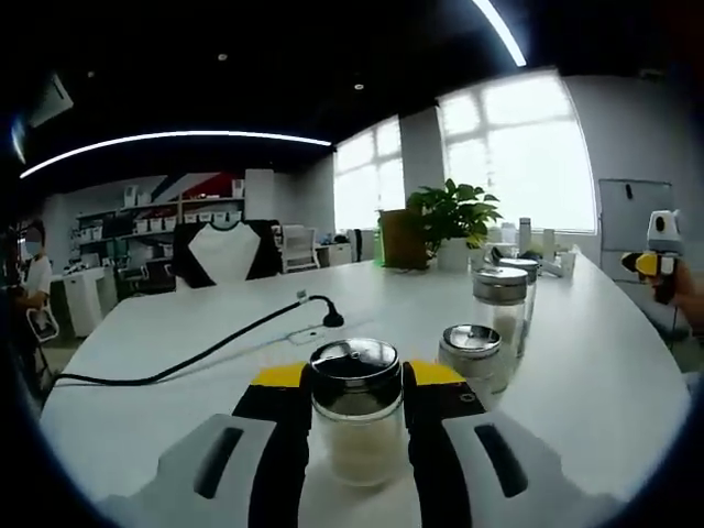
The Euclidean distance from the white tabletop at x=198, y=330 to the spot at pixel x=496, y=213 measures 1.01 meters.
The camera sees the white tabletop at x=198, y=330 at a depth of 0.35 meters.
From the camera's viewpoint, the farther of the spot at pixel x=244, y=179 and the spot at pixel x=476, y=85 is the spot at pixel x=244, y=179.
